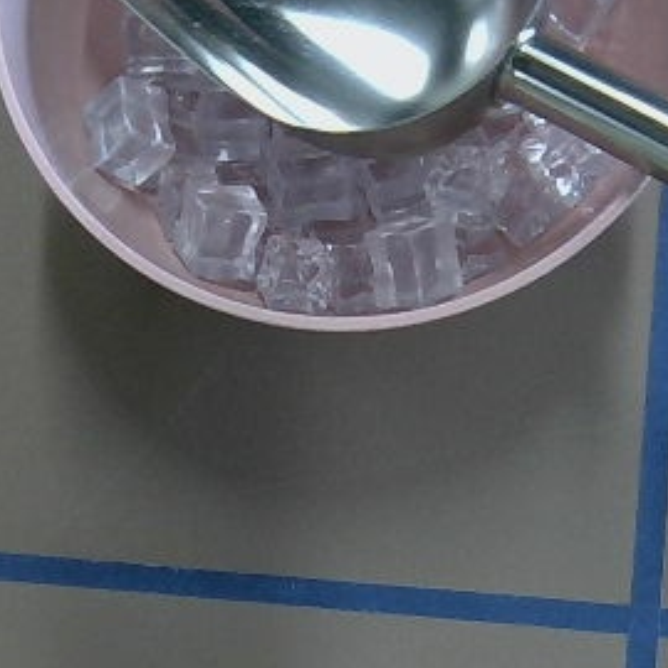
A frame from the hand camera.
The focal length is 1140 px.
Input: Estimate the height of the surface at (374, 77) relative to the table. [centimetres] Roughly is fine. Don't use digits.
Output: ten centimetres
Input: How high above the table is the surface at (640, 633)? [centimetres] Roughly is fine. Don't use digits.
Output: zero centimetres
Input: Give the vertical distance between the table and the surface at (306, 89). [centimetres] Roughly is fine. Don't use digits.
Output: ten centimetres
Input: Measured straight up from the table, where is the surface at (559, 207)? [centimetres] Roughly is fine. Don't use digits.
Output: six centimetres
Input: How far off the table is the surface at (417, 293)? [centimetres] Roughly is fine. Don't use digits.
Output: five centimetres
